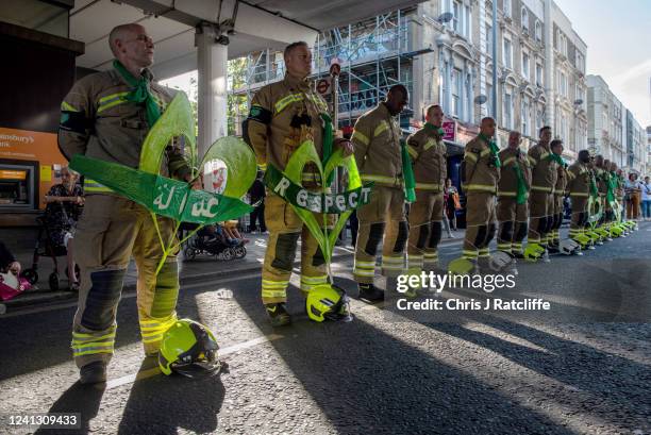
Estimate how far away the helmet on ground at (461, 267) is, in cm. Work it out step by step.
Edges: (448, 266), (475, 266)
Actual size ≈ 37.9 cm
Apparent size = 475 − 448 = 27 px
Focal length ≈ 510 px
Depth = focal length × actual size / apparent size = 510 × 37.9 / 27 = 715.9 cm
